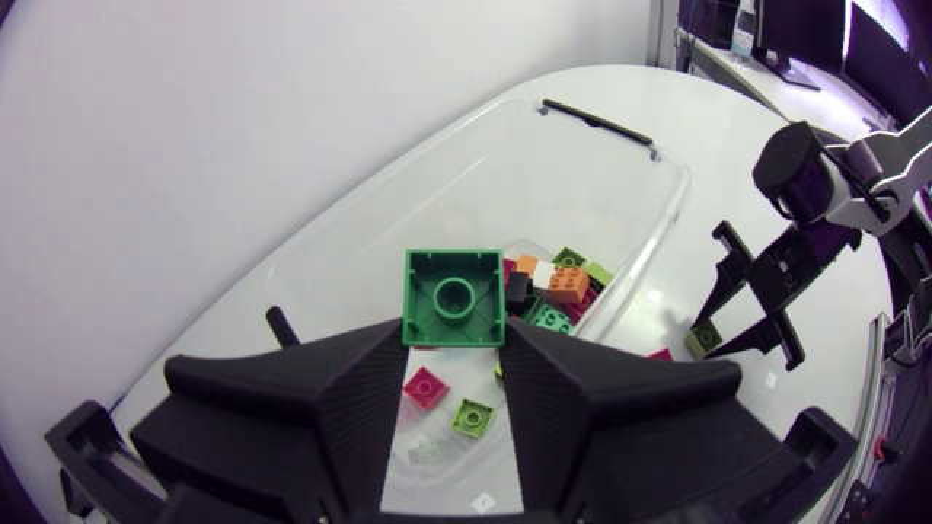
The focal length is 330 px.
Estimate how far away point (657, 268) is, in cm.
34.1
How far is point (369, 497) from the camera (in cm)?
5.9
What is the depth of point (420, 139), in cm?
60.3
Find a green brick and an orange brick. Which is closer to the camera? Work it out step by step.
Green brick: pixel (455, 293), depth ~ 11.1 cm
Orange brick: pixel (571, 277), depth ~ 31.1 cm
Compare the depths: 11.1 < 31.1
Closer: green brick
